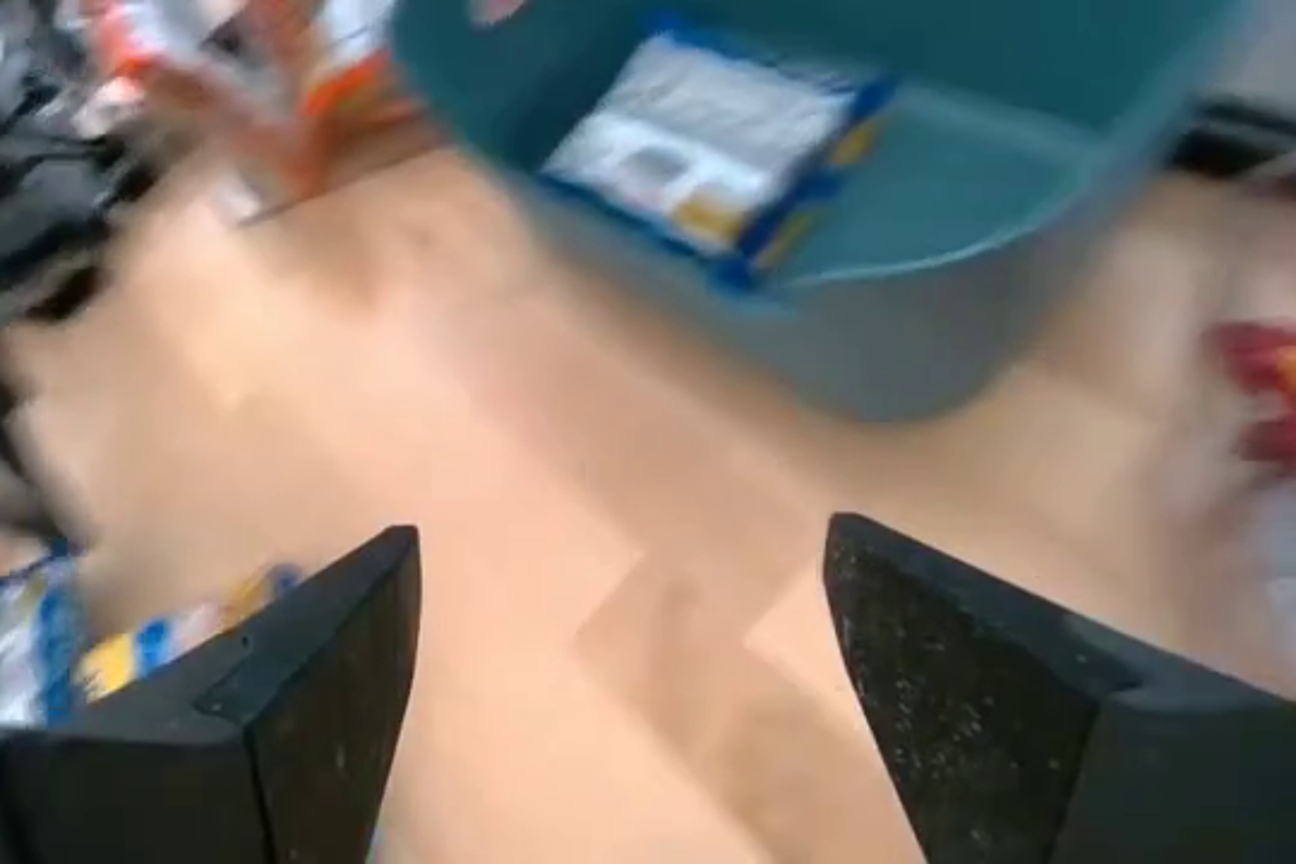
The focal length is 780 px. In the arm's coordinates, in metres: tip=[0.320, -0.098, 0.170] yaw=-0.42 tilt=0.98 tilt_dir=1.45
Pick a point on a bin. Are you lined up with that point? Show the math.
Bin: pixel (908, 217)
Going straight down, the gripper lands at: (801, 762)
Gap right in the picture ≈ 0.079 m
Gap up in the picture ≈ 0.204 m
Picture right, in the arm's axes = (cos(yaw), sin(yaw)) = (cos(-0.42), sin(-0.42)) = (0.913, -0.408)
Picture up, in the arm's axes = (-sin(yaw), cos(yaw)) = (0.408, 0.913)
Move = gap right * picture right + gap up * picture up = 0.079 * (0.913, -0.408) + 0.204 * (0.408, 0.913) = (0.155, 0.154) m
Target = tip + move = (0.320, -0.098) + (0.155, 0.154) = (0.475, 0.056) m
Length of the move = sqrt(0.155^2 + 0.154^2) = 0.218 m
Lined up (within 0.02 m)? 0.218 >= 0.02, so no
